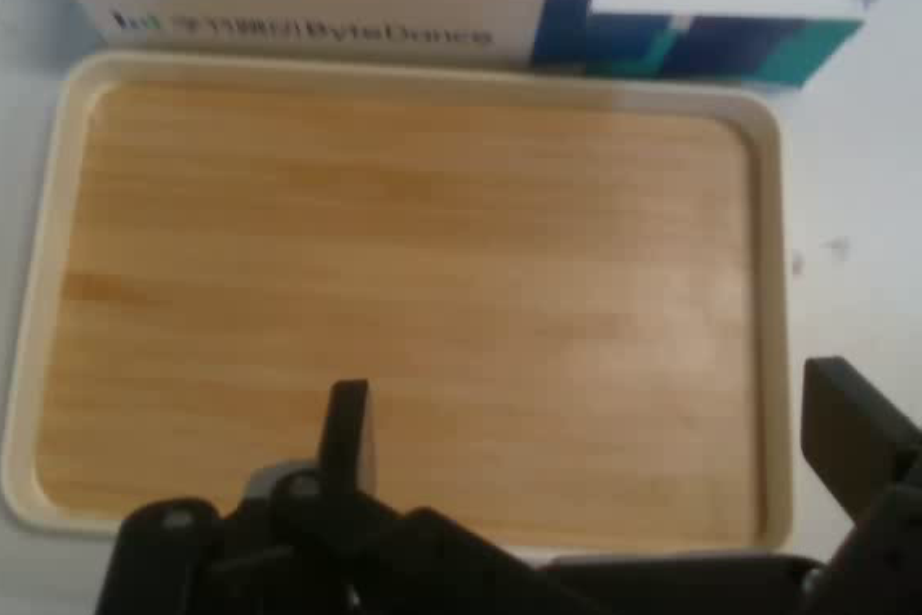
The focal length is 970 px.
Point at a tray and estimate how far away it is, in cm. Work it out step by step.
Pixel: (406, 307)
Edge pixels: (28, 288), (784, 326)
Size in pixels = sqrt((784 - 28)^2 + (326 - 288)^2) = 757 px
True size: about 30.5 cm
Distance = focal length * true size / size in pixels = 970 * 30.5 / 757 = 39.1 cm
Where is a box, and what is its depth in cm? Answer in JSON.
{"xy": [309, 18], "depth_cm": 37.8}
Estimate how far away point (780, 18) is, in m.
0.37
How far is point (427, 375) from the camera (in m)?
0.40
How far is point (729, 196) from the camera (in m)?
0.41
